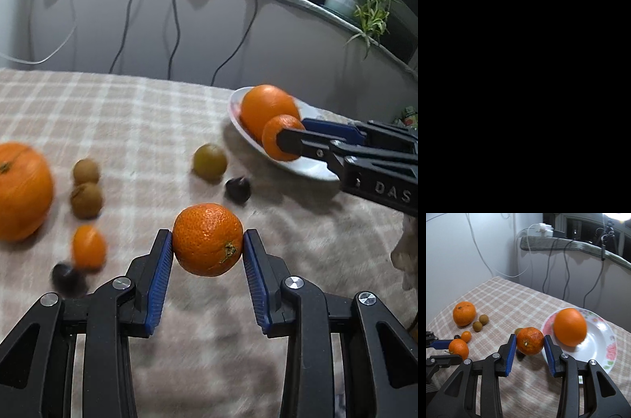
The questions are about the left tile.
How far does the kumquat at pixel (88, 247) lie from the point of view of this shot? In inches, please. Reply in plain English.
In this image, the depth of the kumquat at pixel (88, 247) is roughly 5.4 inches.

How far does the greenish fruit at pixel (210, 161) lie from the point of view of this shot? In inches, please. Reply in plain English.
In this image, the depth of the greenish fruit at pixel (210, 161) is roughly 8.8 inches.

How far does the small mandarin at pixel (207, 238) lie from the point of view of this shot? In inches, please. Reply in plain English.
In this image, the depth of the small mandarin at pixel (207, 238) is roughly 4.1 inches.

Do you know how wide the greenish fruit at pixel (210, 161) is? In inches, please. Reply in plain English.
The true width of the greenish fruit at pixel (210, 161) is 1.3 inches.

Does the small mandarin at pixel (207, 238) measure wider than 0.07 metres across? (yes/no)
no

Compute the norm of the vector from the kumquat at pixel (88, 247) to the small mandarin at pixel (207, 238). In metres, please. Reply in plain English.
The real-world distance between the kumquat at pixel (88, 247) and the small mandarin at pixel (207, 238) is approximately 0.084 metres.

